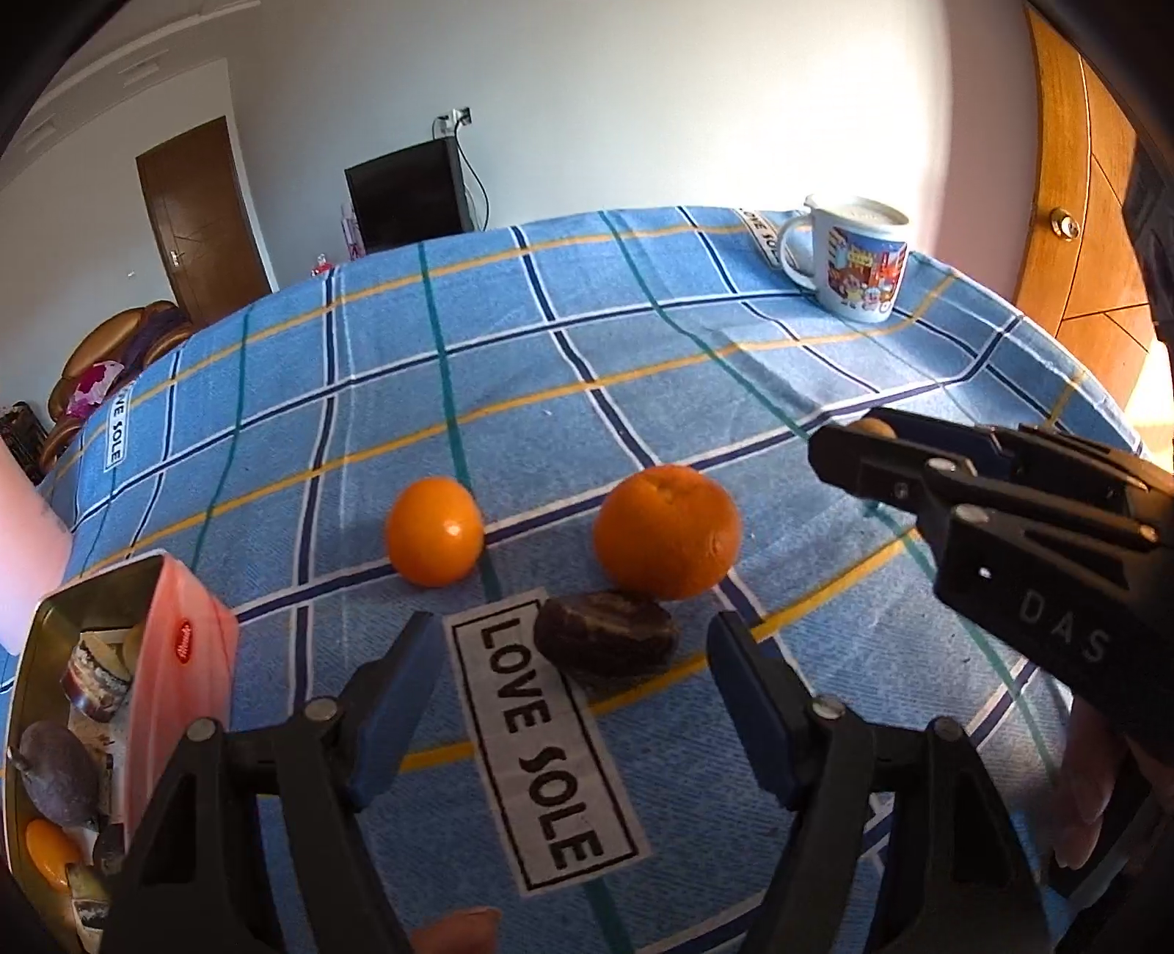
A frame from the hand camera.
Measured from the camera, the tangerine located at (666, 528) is 0.13 metres away.
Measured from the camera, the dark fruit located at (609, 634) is 0.11 metres away.
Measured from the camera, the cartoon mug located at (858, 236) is 0.24 metres away.
